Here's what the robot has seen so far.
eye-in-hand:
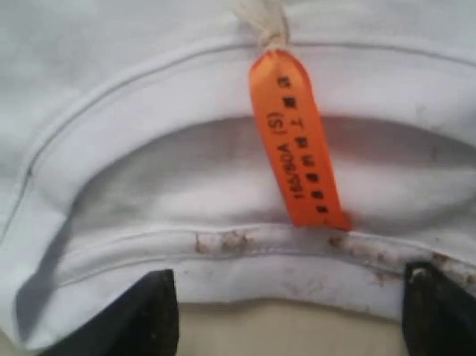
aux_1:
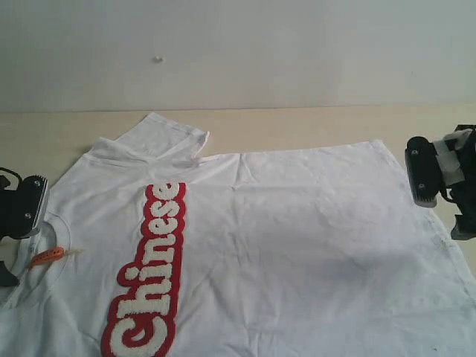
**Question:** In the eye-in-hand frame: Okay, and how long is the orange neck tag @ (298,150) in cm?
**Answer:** It measures roughly 4.7 centimetres.

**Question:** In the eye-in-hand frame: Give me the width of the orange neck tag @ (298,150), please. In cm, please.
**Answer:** About 1.5 centimetres, judging by the image.

